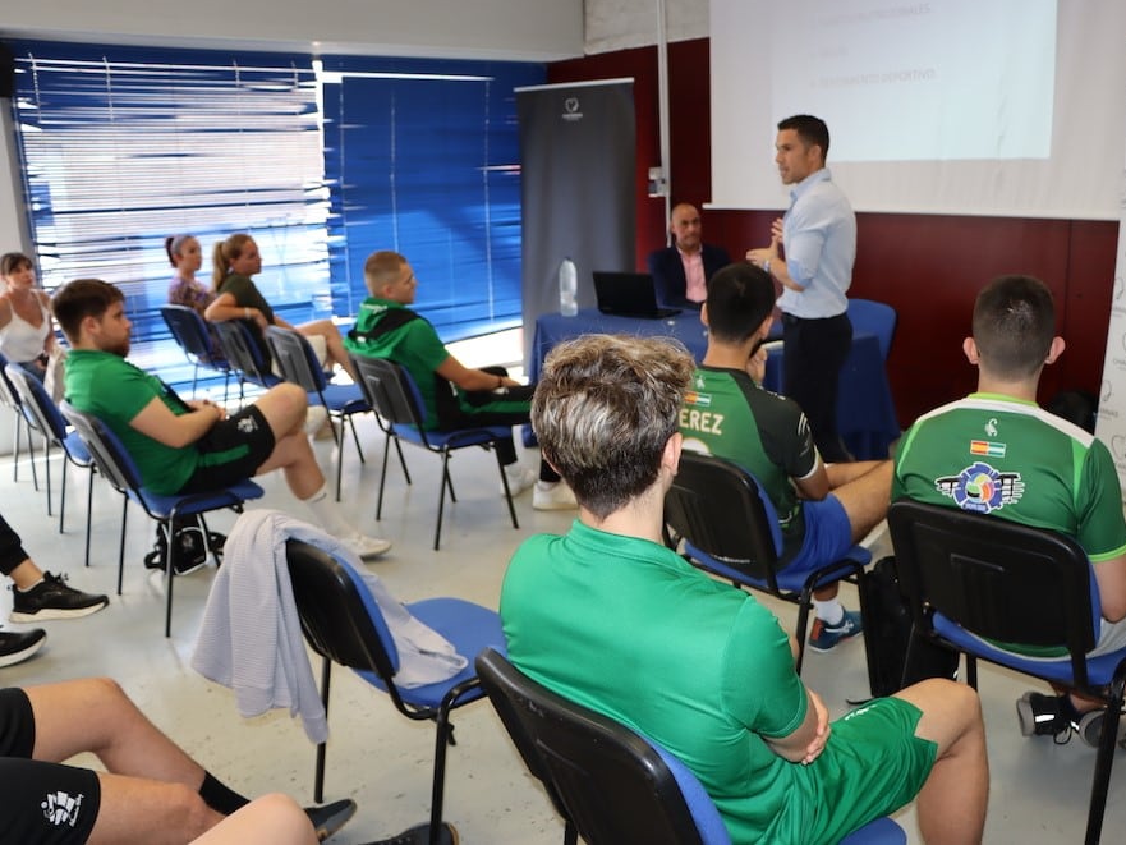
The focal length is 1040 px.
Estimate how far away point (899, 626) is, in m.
2.523
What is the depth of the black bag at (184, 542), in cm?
398.2
